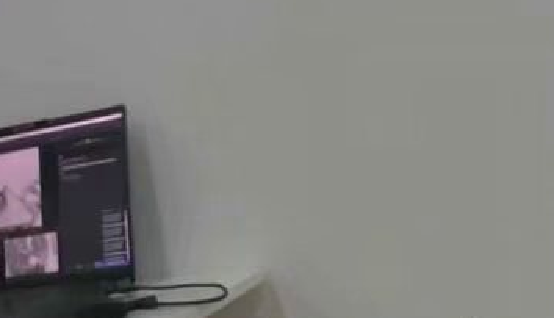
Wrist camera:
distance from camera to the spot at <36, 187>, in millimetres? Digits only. 790
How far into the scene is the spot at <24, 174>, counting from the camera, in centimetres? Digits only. 80.2
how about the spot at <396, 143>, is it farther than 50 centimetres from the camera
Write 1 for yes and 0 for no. 1
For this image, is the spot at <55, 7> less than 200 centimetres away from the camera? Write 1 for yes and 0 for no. 1
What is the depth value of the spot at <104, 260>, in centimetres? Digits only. 73.0
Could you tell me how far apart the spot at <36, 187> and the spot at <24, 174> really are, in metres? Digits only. 0.030
